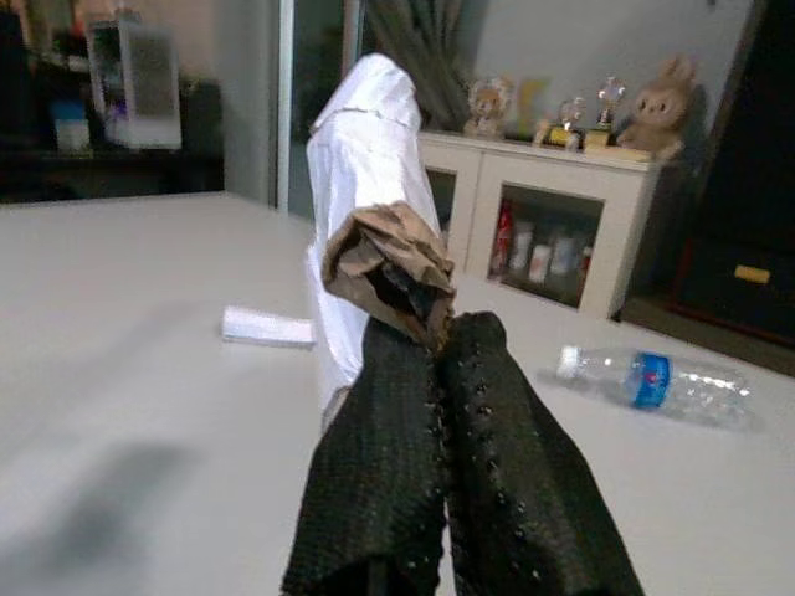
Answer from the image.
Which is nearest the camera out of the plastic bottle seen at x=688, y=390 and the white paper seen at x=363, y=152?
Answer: The white paper
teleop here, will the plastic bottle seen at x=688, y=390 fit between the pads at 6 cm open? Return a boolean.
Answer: True
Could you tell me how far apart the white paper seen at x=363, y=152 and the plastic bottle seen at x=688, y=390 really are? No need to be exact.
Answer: 41 cm
